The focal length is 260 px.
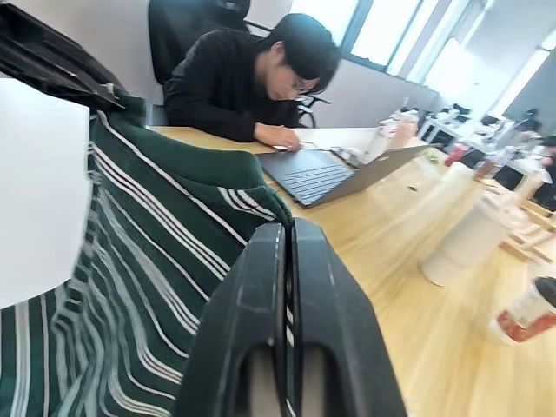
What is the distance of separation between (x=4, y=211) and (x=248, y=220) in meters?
0.481

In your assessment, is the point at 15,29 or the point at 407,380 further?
the point at 407,380

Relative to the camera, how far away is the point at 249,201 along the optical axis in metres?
0.114

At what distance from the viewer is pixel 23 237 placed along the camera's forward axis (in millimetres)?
366

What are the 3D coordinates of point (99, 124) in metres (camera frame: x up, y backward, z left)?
(0.062, -0.172, 0.119)

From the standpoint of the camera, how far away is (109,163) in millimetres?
169

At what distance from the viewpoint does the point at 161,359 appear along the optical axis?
17.6cm

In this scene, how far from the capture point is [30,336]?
279 mm

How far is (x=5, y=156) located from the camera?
47.0 cm

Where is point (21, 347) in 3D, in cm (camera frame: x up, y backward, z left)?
(-13.3, -27.0, 27.2)

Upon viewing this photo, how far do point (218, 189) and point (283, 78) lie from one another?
0.821 metres

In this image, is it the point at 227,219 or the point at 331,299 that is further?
the point at 227,219

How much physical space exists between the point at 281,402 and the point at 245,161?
0.094 meters

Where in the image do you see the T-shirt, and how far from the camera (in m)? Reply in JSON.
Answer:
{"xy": [147, 242], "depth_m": 0.165}

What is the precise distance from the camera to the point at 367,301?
2.50 inches

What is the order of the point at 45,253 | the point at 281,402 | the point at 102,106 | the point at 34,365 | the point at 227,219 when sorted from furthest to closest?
the point at 45,253 > the point at 34,365 > the point at 102,106 > the point at 227,219 > the point at 281,402

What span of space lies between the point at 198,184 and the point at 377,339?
104 mm

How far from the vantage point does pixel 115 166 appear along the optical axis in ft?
0.544
